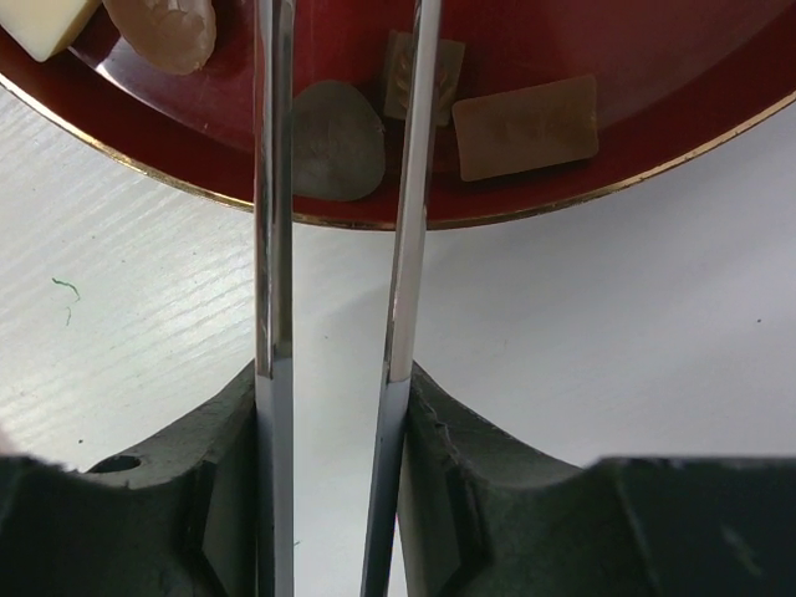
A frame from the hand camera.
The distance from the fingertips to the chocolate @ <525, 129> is 8 centimeters.
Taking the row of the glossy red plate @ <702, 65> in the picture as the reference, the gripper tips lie below it.
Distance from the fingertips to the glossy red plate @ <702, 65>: 13 centimeters.
